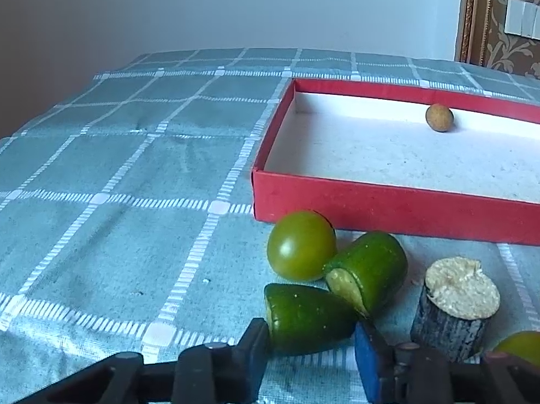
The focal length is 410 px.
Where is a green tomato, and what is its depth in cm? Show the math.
Position in the image: (302, 241)
Endpoints: (267, 245), (336, 245)
Size in the image = 336 - 267 = 69 px
Actual size: about 3.2 cm
Depth = focal length * actual size / size in the image = 410 * 3.2 / 69 = 19.0 cm
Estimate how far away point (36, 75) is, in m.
0.718
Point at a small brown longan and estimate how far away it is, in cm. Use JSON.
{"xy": [439, 116], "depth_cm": 34.1}
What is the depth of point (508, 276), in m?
0.208
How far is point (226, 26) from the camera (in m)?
0.769
